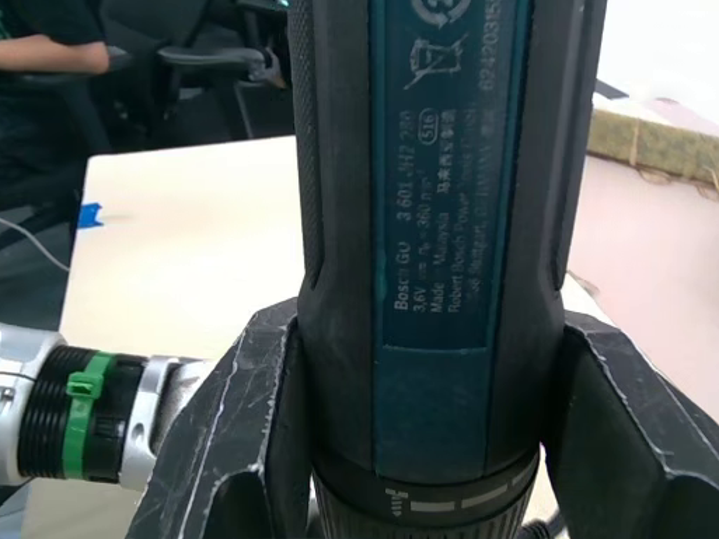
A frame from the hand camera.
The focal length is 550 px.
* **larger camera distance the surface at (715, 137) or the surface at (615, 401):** surface at (715, 137)
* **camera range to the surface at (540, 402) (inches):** 3.0
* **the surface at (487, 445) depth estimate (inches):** 2.9
